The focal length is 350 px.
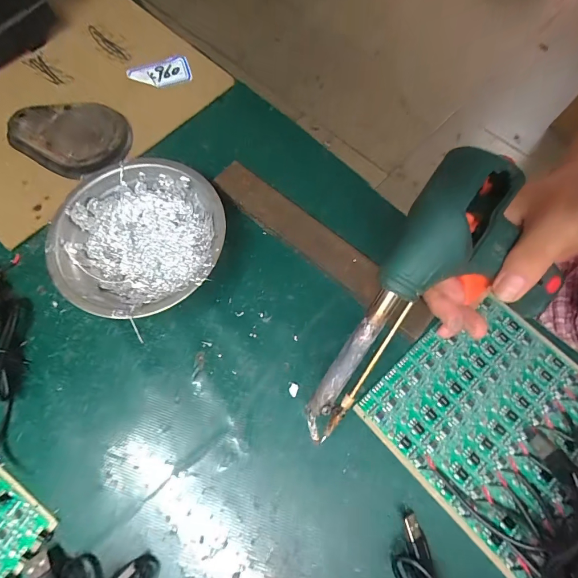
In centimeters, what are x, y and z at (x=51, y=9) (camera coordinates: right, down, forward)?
(-22.9, -26.9, 33.2)

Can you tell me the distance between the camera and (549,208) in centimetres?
21.0

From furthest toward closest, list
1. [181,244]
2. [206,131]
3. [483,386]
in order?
[206,131] > [181,244] > [483,386]

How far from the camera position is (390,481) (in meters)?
0.234

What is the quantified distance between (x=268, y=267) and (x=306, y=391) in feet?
0.338

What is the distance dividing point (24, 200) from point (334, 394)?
1.003 feet

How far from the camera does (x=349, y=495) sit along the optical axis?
23.2cm

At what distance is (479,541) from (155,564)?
8.14 inches

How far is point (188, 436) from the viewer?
0.801 feet

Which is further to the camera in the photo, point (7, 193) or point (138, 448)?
point (7, 193)

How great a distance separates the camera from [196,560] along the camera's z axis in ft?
0.723

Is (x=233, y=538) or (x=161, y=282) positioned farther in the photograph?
(x=161, y=282)

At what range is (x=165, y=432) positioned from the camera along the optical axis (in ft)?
0.806

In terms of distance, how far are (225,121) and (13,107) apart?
0.669 feet

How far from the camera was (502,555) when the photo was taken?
218 mm

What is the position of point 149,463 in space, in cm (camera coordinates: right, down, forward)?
(-9.7, 12.1, 24.0)

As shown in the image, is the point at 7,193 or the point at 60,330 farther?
the point at 7,193

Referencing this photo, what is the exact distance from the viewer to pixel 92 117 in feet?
1.016

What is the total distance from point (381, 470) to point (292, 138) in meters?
0.278

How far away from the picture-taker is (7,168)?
1.012ft

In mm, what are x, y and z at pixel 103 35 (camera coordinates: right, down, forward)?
(-187, -256, 349)

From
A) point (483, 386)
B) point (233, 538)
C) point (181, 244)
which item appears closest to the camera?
point (233, 538)

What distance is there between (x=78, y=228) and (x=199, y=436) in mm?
182
